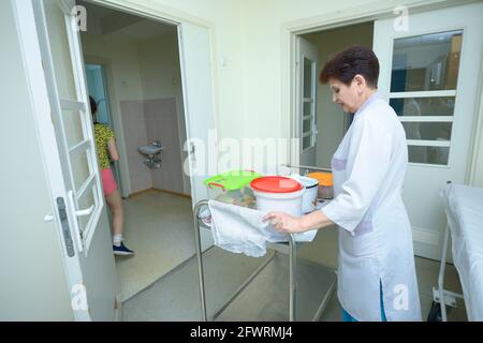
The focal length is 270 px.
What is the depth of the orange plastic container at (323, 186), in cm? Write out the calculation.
Edges: (321, 171), (321, 198)
True span ≈ 14.2 cm
Span in pixels = 198 - 171 = 27 px
Distance = focal length · true span / span in pixels = 270 · 14.2 / 27 = 142.0 cm
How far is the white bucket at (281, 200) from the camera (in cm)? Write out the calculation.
Edges: (255, 203), (302, 202)
True span ≈ 17.2 cm
Span in pixels = √((302 - 255)² + (203 - 202)²) = 47 px
Distance = focal length · true span / span in pixels = 270 · 17.2 / 47 = 98.8 cm
